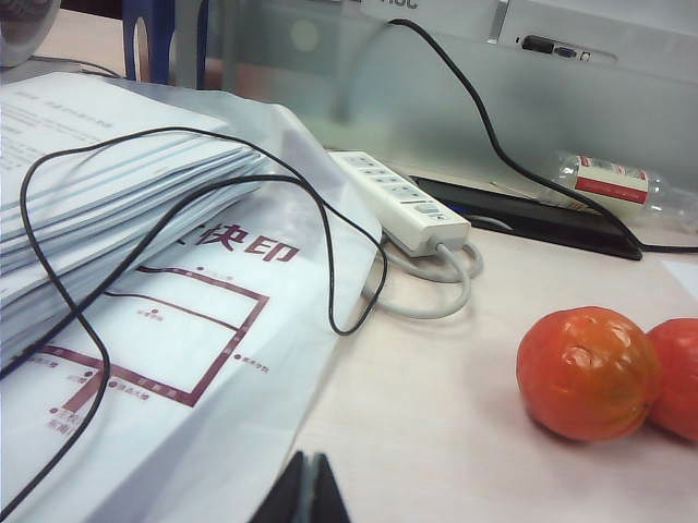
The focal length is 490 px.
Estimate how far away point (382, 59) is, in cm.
60.5
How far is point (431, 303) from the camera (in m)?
0.40
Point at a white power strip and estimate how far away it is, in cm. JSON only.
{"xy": [418, 222], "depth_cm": 42.5}
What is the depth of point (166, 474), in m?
0.23
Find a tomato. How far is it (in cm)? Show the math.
Pixel: (587, 364)
Endpoints: (578, 309), (598, 439)
Apparent span = √((598 - 578)² + (439 - 309)²) = 132 px
Real span ≈ 7.3 cm
Depth = focal length × real span / apparent span = 490 × 7.3 / 132 = 27.1 cm
